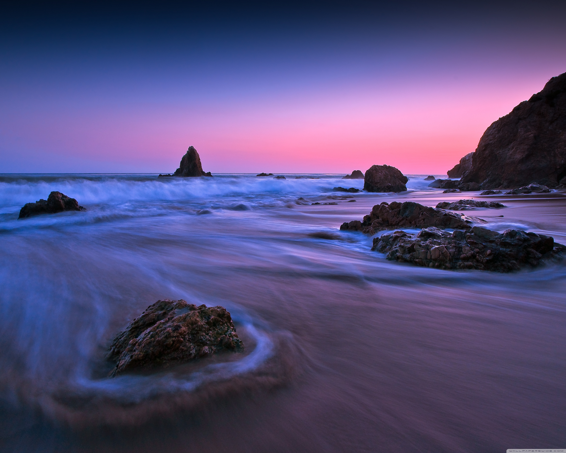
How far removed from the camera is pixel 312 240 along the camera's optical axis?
598 centimetres

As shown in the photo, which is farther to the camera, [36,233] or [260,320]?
[36,233]

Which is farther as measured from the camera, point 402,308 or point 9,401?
point 402,308

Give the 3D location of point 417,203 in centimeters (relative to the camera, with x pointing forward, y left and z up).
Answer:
(573, -263, 44)

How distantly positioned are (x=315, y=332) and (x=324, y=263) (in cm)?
201

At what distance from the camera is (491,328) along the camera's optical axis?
222 centimetres

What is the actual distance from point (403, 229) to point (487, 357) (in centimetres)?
393

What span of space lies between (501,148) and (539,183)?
4700 millimetres

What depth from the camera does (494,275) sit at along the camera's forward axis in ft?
11.1

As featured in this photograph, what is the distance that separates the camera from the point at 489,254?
358cm

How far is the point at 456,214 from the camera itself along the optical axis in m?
5.62

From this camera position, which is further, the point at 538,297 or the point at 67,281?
the point at 67,281

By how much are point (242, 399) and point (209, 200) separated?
16.3 meters

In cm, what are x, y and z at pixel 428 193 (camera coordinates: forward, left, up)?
(2027, -1007, 227)

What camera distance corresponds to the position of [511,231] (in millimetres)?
3734

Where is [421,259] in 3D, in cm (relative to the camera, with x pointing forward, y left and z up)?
(382, -181, -43)

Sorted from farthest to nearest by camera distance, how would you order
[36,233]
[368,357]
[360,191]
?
[360,191] > [36,233] > [368,357]

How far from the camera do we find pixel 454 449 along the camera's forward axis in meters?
1.18

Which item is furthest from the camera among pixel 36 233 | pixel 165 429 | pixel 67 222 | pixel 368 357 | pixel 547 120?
pixel 547 120

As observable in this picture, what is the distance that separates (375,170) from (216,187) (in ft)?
43.3

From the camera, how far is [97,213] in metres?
9.45

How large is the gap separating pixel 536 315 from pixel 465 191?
70.2ft

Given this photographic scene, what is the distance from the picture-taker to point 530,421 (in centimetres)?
132
